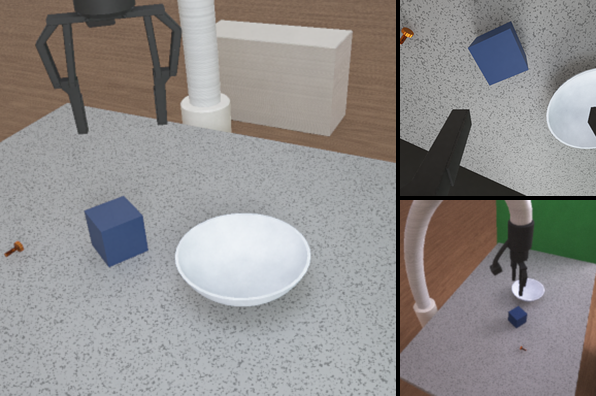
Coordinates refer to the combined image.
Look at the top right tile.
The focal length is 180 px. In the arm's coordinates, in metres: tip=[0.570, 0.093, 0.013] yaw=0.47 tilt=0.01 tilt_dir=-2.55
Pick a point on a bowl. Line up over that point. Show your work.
Bowl: at (595, 93)
Spot straight below the gripper: (523, 58)
Offset right in the image ≈ 0.119 m
Offset up in the image ≈ -0.079 m
Image right, in the arm's axes = (cos(yaw), sin(yaw)) = (cos(0.47), sin(0.47)) = (0.892, 0.453)
Image up, in the arm's axes = (-sin(yaw), cos(yaw)) = (-0.453, 0.892)
Move = offset right × image right + offset up × image up = 0.119 × (0.892, 0.453) + (-0.079) × (-0.453, 0.892) = (0.142, -0.017) m
Goal = tip + move = (0.570, 0.093) + (0.142, -0.017) = (0.712, 0.076) m
Distance to move = √(0.142² + (-0.017)²) = 0.143 m
Lined up already (within 0.02 m)? 0.143 ≥ 0.02, so no
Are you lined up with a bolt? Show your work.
Bolt: at (406, 34)
Spot straight below the gripper: (523, 58)
Offset right in the image ≈ -0.151 m
Offset up in the image ≈ 0.020 m
Image right, in the arm's axes = (cos(yaw), sin(yaw)) = (cos(0.47), sin(0.47)) = (0.892, 0.453)
Image up, in the arm's axes = (-sin(yaw), cos(yaw)) = (-0.453, 0.892)
Move = offset right × image right + offset up × image up = -0.151 × (0.892, 0.453) + 0.020 × (-0.453, 0.892) = (-0.144, -0.051) m
Goal = tip + move = (0.570, 0.093) + (-0.144, -0.051) = (0.426, 0.042) m
Distance to move = √((-0.144)² + (-0.051)²) = 0.153 m
Lined up (within 0.02 m)? 0.153 ≥ 0.02, so no
